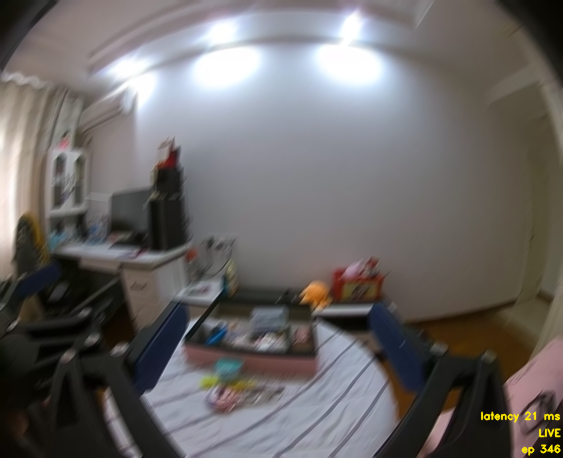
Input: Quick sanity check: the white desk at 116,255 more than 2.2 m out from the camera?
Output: no
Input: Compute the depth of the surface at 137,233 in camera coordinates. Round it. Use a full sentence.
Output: As far as I can tell, the surface at 137,233 is 1.49 m from the camera.
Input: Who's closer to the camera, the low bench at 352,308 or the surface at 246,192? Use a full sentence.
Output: When the low bench at 352,308 and the surface at 246,192 are compared by distance to the camera, the closer is the low bench at 352,308.
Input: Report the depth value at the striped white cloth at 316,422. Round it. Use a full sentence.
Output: The estimated depth of the striped white cloth at 316,422 from the camera is 0.25 m.
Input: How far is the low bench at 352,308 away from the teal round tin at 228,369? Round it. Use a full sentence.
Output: distance from the low bench at 352,308 to the teal round tin at 228,369 is roughly 1.12 m
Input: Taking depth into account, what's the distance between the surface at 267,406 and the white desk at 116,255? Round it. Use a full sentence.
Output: Taking depth into account, the surface at 267,406 and the white desk at 116,255 are 1.44 m apart.
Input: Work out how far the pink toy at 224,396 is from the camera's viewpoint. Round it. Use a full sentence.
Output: The range from the camera to the pink toy at 224,396 is 0.29 m.
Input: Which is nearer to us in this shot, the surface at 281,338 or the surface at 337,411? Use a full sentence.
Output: Between the surface at 281,338 and the surface at 337,411, the one closer to the camera is the surface at 337,411.
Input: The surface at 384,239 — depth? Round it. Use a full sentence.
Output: As far as I can tell, the surface at 384,239 is 1.51 m from the camera.
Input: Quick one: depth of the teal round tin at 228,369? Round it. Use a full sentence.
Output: Along the camera's viewing axis, the teal round tin at 228,369 is 0.34 m out.
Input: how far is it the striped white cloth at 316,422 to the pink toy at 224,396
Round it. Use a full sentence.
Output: As the crow flies, the striped white cloth at 316,422 to the pink toy at 224,396 is 0.16 m.
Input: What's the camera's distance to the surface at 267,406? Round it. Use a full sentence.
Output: Seen from the camera, the surface at 267,406 lies at a depth of 0.29 m.
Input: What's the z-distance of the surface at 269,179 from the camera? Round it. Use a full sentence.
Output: The distance from the camera to the surface at 269,179 is 1.52 m.
